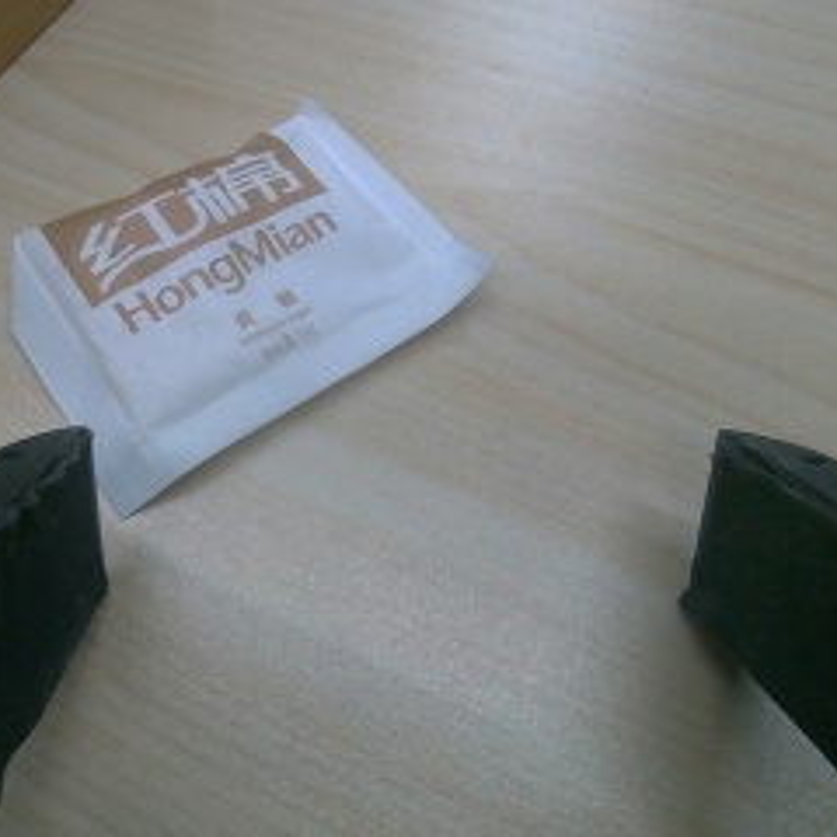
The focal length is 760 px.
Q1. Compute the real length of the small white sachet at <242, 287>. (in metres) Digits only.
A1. 0.069

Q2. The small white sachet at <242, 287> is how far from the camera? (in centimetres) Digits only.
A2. 11.9

